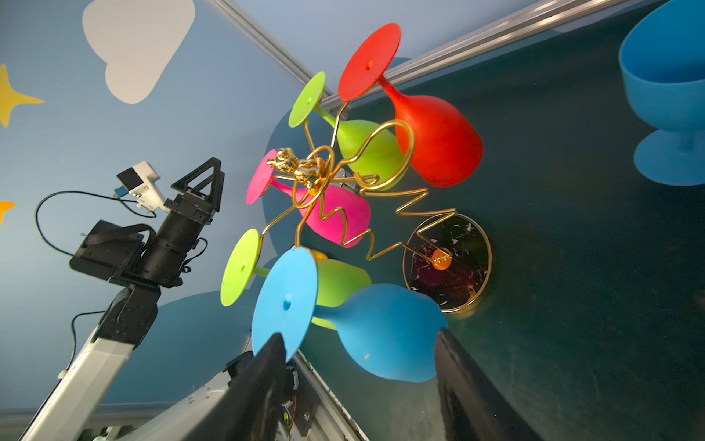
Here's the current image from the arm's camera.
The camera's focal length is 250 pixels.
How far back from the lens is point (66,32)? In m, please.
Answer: 0.532 meters.
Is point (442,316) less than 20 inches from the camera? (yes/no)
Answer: Yes.
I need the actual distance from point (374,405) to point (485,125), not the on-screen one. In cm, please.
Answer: 50.6 centimeters.
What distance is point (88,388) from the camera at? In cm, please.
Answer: 35.6 centimeters.
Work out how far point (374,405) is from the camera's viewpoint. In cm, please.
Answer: 41.9 centimeters.
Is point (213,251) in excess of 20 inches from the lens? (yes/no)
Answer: Yes.
